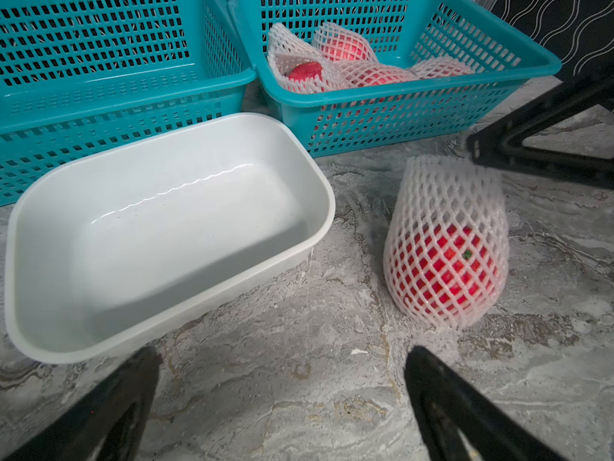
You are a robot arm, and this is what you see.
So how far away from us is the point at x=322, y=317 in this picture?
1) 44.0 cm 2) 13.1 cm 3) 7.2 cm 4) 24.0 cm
4

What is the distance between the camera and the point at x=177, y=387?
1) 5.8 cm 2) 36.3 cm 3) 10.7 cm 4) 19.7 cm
4

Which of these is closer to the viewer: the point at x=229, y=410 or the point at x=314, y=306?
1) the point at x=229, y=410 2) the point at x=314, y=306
1

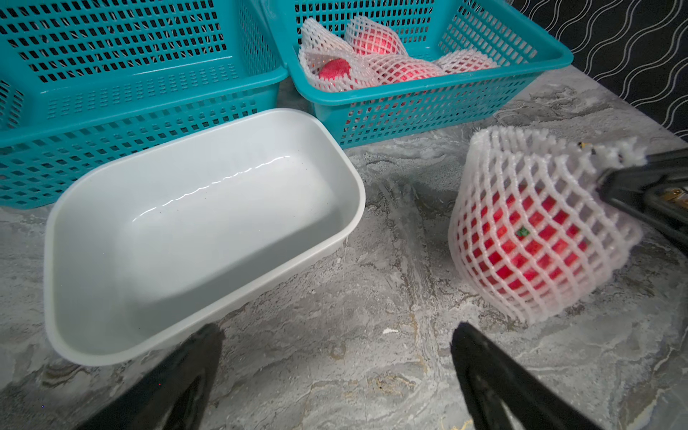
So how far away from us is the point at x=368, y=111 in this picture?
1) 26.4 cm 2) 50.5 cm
1

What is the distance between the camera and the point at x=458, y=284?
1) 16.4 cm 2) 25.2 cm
2

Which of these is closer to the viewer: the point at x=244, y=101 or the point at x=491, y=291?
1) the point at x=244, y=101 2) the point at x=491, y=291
2

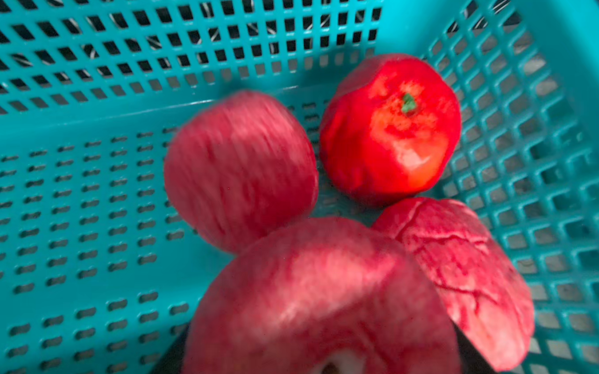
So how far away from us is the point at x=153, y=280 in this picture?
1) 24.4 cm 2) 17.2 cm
2

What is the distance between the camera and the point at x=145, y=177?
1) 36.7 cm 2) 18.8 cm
2

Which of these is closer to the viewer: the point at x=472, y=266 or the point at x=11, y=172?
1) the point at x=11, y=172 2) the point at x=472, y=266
2

